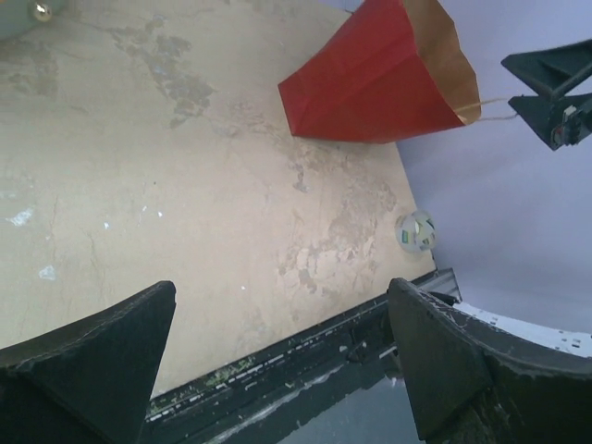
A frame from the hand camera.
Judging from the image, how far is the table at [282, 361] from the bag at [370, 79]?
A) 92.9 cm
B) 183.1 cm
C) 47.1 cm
C
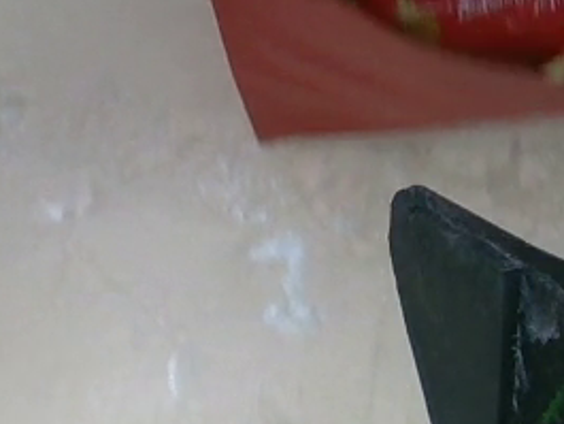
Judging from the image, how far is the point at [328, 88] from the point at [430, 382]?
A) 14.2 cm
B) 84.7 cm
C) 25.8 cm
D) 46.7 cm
C
